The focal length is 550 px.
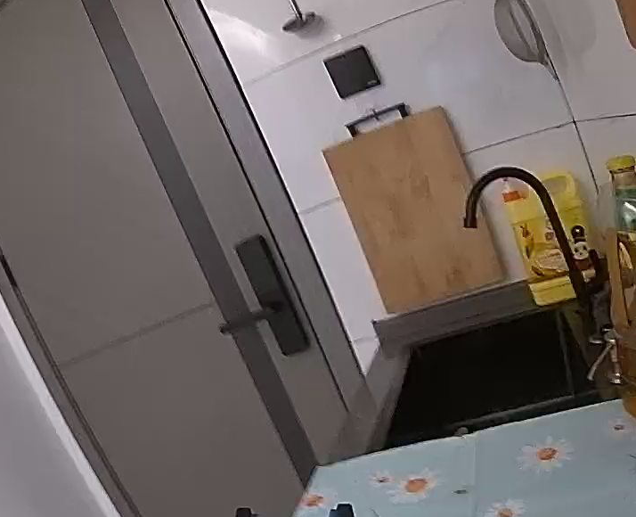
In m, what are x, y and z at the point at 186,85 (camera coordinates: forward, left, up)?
(1.168, 0.283, 0.400)

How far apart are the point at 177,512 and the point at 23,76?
1.34m

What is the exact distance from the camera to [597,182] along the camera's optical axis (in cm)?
96.0

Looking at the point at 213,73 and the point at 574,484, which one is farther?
the point at 213,73

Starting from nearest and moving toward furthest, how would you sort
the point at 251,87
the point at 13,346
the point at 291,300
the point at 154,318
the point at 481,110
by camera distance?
1. the point at 481,110
2. the point at 251,87
3. the point at 291,300
4. the point at 154,318
5. the point at 13,346

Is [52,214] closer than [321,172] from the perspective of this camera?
No

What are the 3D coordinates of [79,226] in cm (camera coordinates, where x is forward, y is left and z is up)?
(132.9, 60.9, 10.4)

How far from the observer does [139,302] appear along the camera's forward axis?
1.34 m

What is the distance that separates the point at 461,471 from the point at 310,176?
0.72 m

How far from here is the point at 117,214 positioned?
4.238 ft

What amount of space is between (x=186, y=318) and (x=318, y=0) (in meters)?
0.80

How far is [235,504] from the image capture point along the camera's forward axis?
4.627 ft

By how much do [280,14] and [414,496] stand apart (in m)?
0.94

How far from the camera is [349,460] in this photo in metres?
0.69

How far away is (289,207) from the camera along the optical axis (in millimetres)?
1168

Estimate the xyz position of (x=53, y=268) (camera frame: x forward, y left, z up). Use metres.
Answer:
(1.381, 0.719, 0.000)

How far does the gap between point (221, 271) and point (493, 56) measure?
0.76 metres

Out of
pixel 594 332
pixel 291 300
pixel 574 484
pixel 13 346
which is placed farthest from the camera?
pixel 13 346

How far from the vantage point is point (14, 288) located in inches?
56.35

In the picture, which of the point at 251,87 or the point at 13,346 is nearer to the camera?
the point at 251,87

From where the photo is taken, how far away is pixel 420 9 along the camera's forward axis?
99.1 cm

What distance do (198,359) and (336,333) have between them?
0.37 metres

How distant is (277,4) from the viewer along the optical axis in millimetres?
1059
